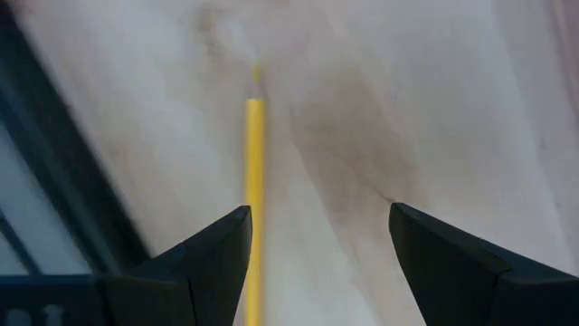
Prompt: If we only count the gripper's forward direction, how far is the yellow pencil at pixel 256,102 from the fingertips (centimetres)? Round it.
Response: 3cm

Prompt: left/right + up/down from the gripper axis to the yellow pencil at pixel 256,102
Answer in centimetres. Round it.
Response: 3cm to the left, then 4cm up

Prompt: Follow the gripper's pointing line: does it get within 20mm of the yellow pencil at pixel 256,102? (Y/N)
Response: N

